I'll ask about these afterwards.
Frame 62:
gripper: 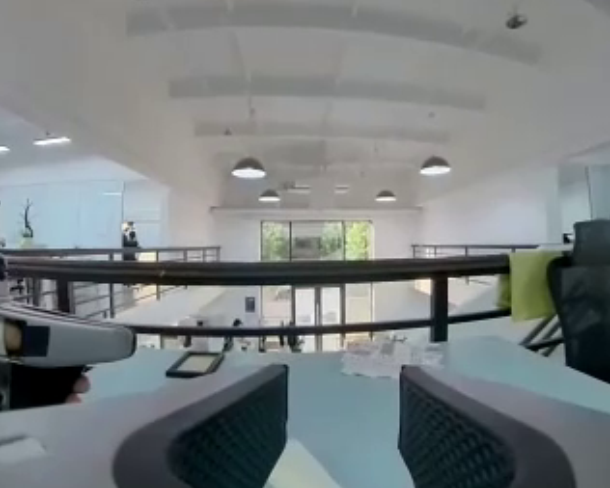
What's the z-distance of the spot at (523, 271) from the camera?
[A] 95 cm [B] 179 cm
[A] 95 cm
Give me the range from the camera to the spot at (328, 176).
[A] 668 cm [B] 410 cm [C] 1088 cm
[A] 668 cm
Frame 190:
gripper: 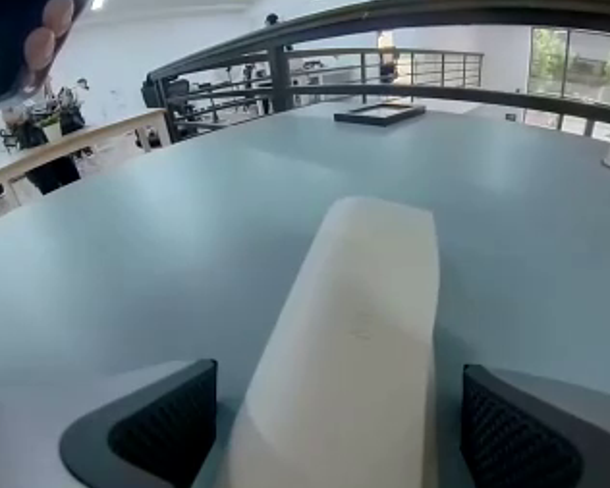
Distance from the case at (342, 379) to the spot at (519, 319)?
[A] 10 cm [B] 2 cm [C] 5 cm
[A] 10 cm
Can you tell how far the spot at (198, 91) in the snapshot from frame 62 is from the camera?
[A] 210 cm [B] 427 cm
[B] 427 cm
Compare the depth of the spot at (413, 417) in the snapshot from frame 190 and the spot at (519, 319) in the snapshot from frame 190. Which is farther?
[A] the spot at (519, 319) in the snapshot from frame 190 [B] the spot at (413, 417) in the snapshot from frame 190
[A] the spot at (519, 319) in the snapshot from frame 190
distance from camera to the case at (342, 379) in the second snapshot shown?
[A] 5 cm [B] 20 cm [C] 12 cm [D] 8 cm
[D] 8 cm
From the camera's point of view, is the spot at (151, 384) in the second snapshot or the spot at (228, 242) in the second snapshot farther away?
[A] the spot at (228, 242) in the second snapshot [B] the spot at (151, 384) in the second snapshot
[A] the spot at (228, 242) in the second snapshot
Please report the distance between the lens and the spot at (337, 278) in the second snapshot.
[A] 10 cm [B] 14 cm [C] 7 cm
[A] 10 cm
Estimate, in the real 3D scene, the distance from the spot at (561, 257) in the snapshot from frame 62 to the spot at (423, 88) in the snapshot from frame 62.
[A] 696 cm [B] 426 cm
[B] 426 cm
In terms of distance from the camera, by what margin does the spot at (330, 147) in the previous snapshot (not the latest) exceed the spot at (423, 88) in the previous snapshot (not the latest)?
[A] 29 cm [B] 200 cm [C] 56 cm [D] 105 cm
[B] 200 cm
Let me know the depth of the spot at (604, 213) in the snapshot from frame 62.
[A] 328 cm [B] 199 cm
[A] 328 cm
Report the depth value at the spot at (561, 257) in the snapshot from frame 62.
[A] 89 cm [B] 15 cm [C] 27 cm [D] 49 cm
[A] 89 cm
